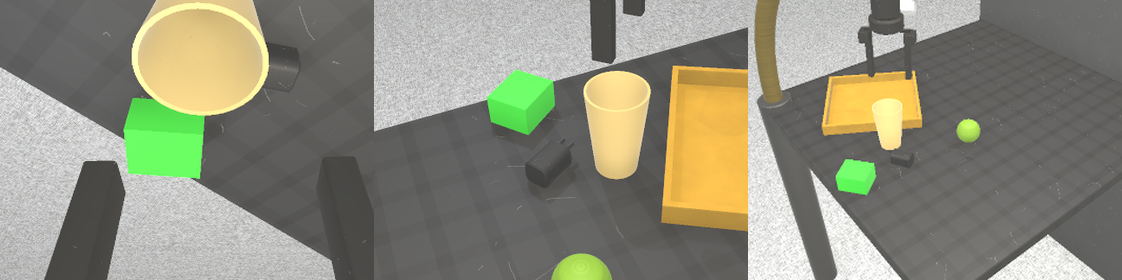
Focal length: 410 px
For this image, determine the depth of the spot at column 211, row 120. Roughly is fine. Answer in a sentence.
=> Looking through the camera, the spot at column 211, row 120 is about 0.39 m away.
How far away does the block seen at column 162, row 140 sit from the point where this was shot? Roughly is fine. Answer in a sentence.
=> The block seen at column 162, row 140 is at a depth of 0.35 m.
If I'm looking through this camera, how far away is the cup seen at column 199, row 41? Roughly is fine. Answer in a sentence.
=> The camera depth at the cup seen at column 199, row 41 is 0.27 m.
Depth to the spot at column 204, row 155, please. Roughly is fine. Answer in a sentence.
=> Seen from the camera, the spot at column 204, row 155 lies at a depth of 0.42 m.
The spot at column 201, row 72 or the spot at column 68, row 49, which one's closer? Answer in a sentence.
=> Checking the spot at column 68, row 49 against the spot at column 201, row 72, the one with less depth is the spot at column 201, row 72.
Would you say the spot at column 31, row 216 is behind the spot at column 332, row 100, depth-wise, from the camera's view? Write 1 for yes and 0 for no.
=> 1
